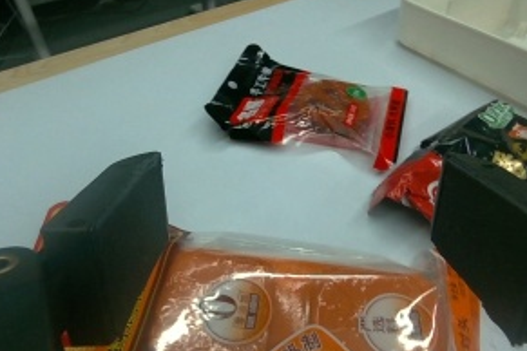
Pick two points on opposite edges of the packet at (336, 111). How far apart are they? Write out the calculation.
Real span ≈ 15.2 cm
Edges: (220, 87), (401, 125)
Span in the image = √((401 − 220)² + (125 − 87)²) = 185 px
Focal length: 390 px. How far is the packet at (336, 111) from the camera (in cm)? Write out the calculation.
Distance = focal length × real span ÷ span in the image = 390 × 15.2 ÷ 185 = 32.0 cm
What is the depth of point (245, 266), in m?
0.216
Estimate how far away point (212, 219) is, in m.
0.258
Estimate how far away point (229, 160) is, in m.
0.297
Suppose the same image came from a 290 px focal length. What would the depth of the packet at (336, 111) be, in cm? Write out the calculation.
Distance = focal length × real span ÷ span in the image = 290 × 15.2 ÷ 185 = 23.8 cm
